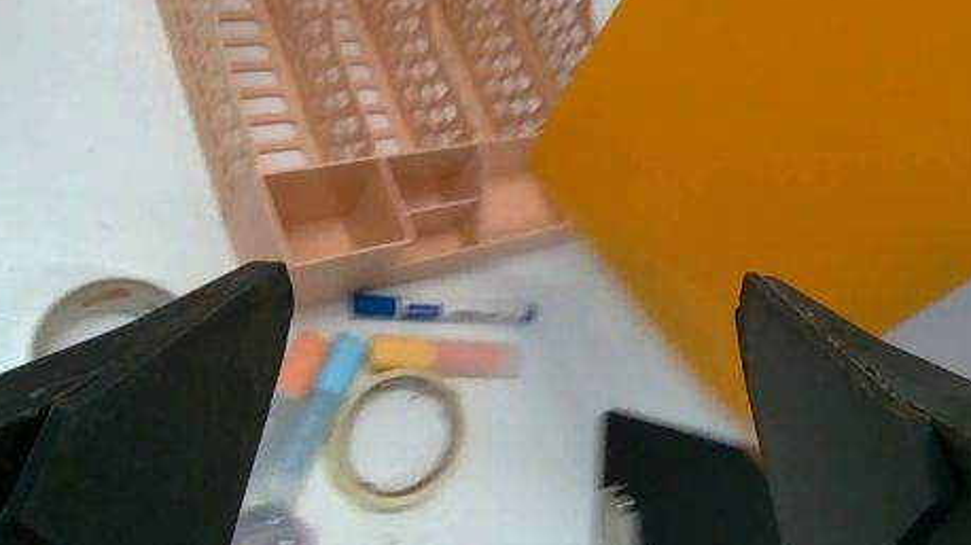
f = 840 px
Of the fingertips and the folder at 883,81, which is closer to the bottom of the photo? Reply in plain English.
The fingertips are closer to the bottom edge than the folder at 883,81.
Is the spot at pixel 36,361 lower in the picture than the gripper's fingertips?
Yes.
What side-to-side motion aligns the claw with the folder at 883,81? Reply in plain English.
Close to 139 mm to the right.
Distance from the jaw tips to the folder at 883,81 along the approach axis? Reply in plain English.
Approx. 161 mm.
